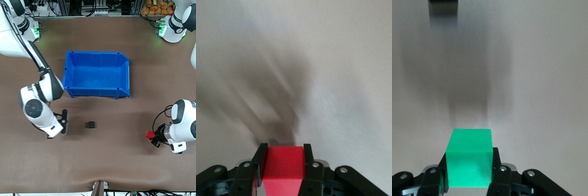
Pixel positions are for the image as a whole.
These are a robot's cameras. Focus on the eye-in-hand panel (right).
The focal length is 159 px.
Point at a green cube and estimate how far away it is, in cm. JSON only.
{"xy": [470, 157], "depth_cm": 11.9}
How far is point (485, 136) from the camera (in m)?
0.141
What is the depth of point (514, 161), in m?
0.227
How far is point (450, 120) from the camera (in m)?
0.216
